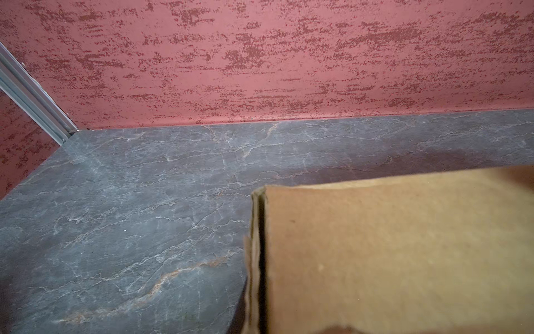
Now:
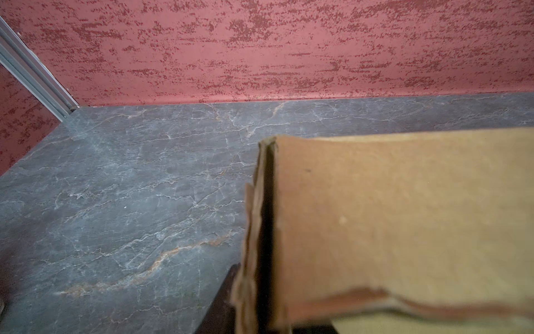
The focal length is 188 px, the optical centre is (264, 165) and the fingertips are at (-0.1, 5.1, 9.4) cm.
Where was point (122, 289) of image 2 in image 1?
[122, 314]
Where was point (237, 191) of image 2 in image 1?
[235, 211]
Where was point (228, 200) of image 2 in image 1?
[226, 220]
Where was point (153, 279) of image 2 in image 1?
[154, 302]
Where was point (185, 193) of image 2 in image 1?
[184, 215]
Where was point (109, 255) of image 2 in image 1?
[109, 280]
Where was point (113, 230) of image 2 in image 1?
[113, 254]
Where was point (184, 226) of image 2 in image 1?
[183, 248]
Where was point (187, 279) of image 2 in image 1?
[187, 301]
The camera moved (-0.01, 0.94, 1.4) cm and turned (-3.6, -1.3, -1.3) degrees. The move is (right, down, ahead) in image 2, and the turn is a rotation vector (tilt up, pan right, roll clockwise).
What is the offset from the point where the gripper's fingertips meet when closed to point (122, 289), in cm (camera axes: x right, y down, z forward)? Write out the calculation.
In image 1: (122, 314)
Lens distortion: small
With the camera's turn undone = (122, 314) rotated by (3.6, 1.3, 1.3) degrees = (132, 291)
Disparity in x = 132 - 122 = 10 px
Pixels from centre = 132 - 264 = -132 px
Depth = (focal length * move right - pixels from centre * move ahead) / disparity = (188 * (-0.01) - (-132) * 1.4) / 10 = (-1.88 - (-184.8)) / 10 = 182.92 / 10 = 18.3 cm
Right of the camera ≈ -13.9 cm
Down from the camera ≈ 11.3 cm
Offset = (right, down, depth) - fingertips = (-13.9, 11.3, 18.3) - (-0.1, 5.1, 9.4) = (-13.8, 6.2, 8.9) cm
Would closing now pinch that exact spot? no
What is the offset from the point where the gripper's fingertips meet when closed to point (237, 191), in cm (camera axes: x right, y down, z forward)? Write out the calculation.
In image 1: (235, 211)
Lens distortion: small
With the camera's turn undone = (235, 211) rotated by (3.6, 1.3, 1.3) degrees = (239, 198)
Disparity in y = 198 - 191 = 7 px, too small to triangulate
Depth ≈ 24.2 cm
Right of the camera ≈ -3.5 cm
Down from the camera ≈ 3.1 cm
Offset = (right, down, depth) - fingertips = (-3.5, 3.1, 24.2) - (-0.1, 5.1, 9.4) = (-3.4, -2.0, 14.8) cm
Would closing now pinch that exact spot? no
